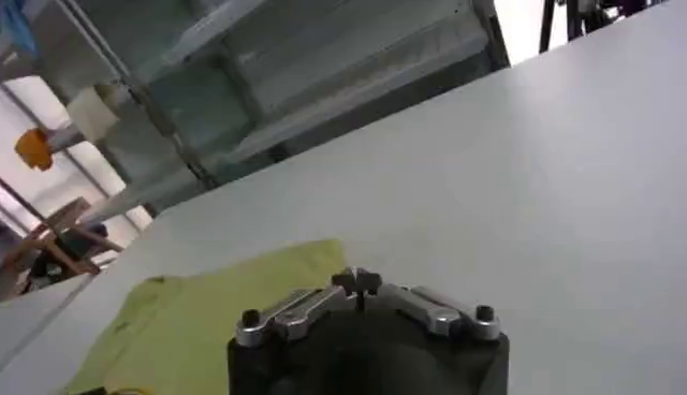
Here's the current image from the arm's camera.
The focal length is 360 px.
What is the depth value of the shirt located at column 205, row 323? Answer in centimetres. Approximately 32.9 centimetres.
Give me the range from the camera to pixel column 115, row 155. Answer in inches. Approximately 72.5 inches.
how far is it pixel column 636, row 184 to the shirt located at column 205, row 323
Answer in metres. Approximately 0.355 metres.
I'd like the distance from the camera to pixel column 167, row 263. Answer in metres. Approximately 0.524 metres.
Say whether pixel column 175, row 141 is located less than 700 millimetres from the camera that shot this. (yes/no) No.
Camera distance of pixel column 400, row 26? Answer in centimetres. Approximately 122.2 centimetres.
